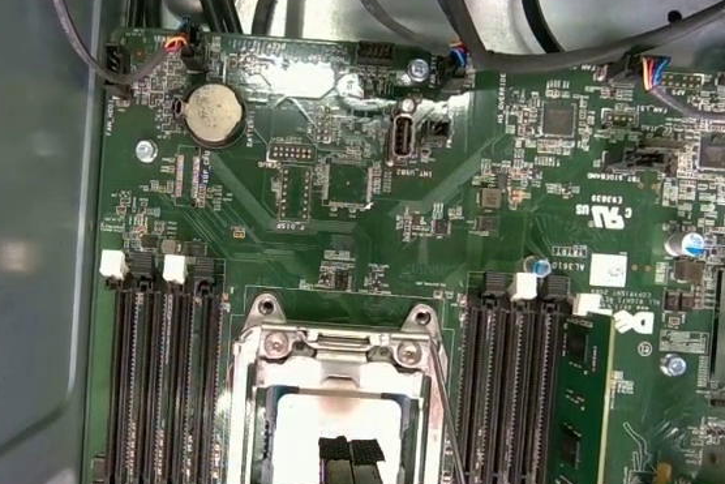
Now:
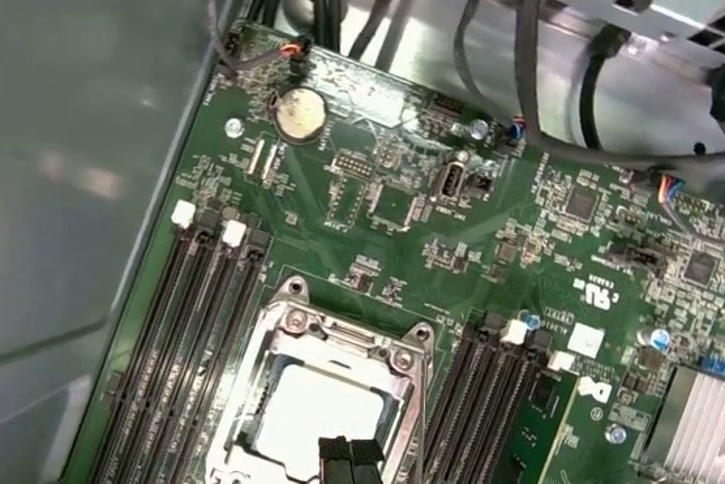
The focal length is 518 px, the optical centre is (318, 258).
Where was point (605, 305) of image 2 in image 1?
[619, 225]
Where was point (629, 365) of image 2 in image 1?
[666, 284]
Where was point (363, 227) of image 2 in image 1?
[321, 218]
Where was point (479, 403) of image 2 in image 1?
[508, 376]
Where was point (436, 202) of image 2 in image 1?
[394, 166]
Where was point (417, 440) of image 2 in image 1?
[451, 436]
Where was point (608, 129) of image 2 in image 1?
[564, 27]
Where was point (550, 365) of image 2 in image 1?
[576, 312]
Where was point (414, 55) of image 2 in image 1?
[325, 11]
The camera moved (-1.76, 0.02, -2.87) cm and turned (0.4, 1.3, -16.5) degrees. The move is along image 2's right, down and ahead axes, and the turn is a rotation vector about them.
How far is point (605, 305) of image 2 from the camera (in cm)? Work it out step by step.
In image 1: (619, 225)
Lens distortion: small
Without the rotation = (619, 225) rotated by (-0.4, -1.3, 16.5) degrees = (600, 313)
Shift in y = 313 − 305 = 8 px, too small to triangulate
Depth by eye ≈ 21.6 cm
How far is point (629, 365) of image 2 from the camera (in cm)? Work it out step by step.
In image 1: (666, 284)
Lens distortion: small
Without the rotation = (666, 284) rotated by (-0.4, -1.3, 16.5) degrees = (628, 382)
Shift in y = 382 − 365 = 17 px
Pixels from centre = 382 − 258 = 124 px
Depth = (focal length × move down − pixels from centre × move ahead) ÷ shift = (518 × 0.02 − 124 × (-2.87)) ÷ 17 = (10.36 − (-355.88)) ÷ 17 = 366.24 ÷ 17 = 21.5 cm
